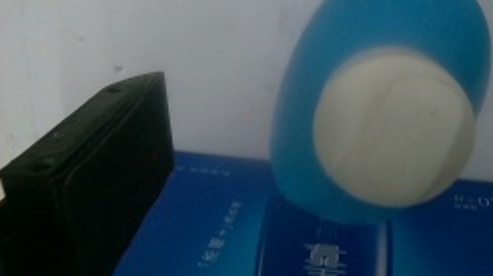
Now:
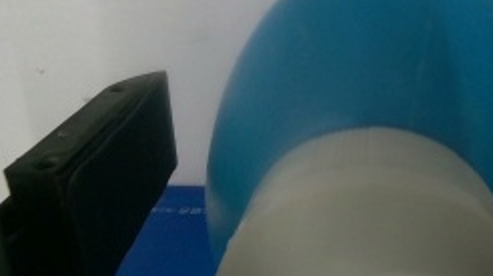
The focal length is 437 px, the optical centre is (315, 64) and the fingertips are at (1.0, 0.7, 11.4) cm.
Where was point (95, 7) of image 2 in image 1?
out of view
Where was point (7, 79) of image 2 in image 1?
[47, 42]
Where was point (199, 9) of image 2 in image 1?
[227, 0]
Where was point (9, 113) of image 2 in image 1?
[44, 72]
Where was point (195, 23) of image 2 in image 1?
[223, 12]
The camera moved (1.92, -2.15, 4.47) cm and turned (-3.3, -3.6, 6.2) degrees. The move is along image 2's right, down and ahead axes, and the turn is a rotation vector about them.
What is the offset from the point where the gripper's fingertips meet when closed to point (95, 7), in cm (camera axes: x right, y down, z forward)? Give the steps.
Same point in image 1: out of view, so can't triangulate
Estimated depth ≈ 23.8 cm
Right of the camera ≈ -12.1 cm
Down from the camera ≈ -3.2 cm
From the fingertips = (right, down, depth) − fingertips = (-12.1, -3.2, 23.8) − (1.0, 0.7, 11.4) = (-13.1, -3.9, 12.4) cm
Between the fingers? no
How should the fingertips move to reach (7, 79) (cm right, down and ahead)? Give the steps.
Same point in image 1: (47, 42)
Lens distortion: small
With the camera's turn undone = (47, 42) rotated by (3.3, 3.6, -6.2) degrees = (81, 45)
Shift in x = 81 − 7 = 74 px
Pixels from centre = 81 − 315 = -234 px
Depth = (focal length × move right − pixels from centre × move ahead) / shift = (437 × 1.92 − (-234) × 4.47) / 74 = (839.04 − (-1045.98)) / 74 = 1885.02 / 74 = 25.5 cm
Right of the camera ≈ -18.2 cm
Down from the camera ≈ 0.8 cm
From the fingertips = (right, down, depth) − fingertips = (-18.2, 0.8, 25.5) − (1.0, 0.7, 11.4) = (-19.2, 0.1, 14.1) cm
Between the fingers? no
